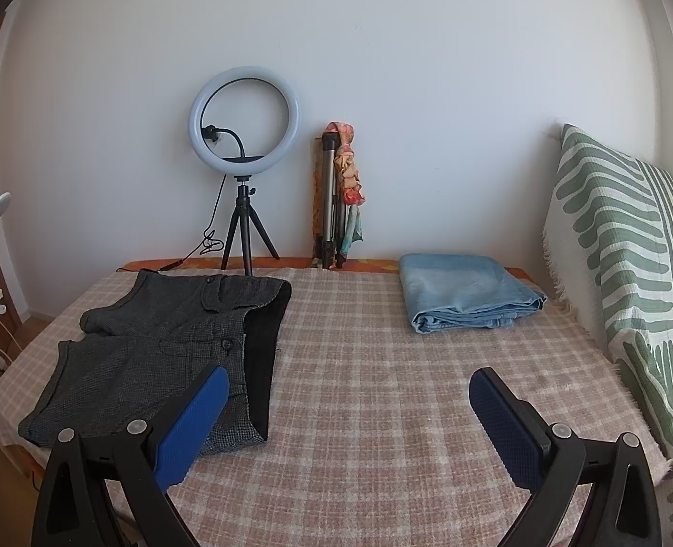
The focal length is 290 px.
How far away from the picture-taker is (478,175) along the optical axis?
61.4 cm

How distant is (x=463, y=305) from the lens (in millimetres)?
458

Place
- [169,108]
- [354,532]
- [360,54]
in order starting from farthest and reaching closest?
1. [169,108]
2. [360,54]
3. [354,532]

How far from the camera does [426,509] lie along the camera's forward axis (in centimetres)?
20.1

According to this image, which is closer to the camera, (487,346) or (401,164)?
(487,346)

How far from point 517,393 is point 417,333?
190mm

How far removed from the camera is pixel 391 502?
212 mm

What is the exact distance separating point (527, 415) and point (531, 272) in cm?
81.7

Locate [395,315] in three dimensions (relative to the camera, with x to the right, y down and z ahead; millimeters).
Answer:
(103, 74, 502)

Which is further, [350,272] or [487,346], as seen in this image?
[350,272]

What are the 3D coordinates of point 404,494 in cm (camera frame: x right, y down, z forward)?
(6.3, 21.4, 21.9)

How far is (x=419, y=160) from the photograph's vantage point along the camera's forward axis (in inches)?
24.21

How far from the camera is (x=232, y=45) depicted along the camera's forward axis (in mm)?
506

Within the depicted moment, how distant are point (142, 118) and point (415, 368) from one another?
872 mm

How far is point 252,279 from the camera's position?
54.5 centimetres

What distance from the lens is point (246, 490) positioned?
0.221m

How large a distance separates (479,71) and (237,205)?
0.641 meters

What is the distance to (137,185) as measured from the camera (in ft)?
2.215

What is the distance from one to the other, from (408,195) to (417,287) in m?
0.248

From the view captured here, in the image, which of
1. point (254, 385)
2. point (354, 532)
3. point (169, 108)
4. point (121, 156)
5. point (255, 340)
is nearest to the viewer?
point (354, 532)

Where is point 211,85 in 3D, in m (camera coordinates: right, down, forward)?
(-0.272, -0.404, 0.492)

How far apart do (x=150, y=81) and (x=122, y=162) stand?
0.815 feet

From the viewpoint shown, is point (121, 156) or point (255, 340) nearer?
point (255, 340)
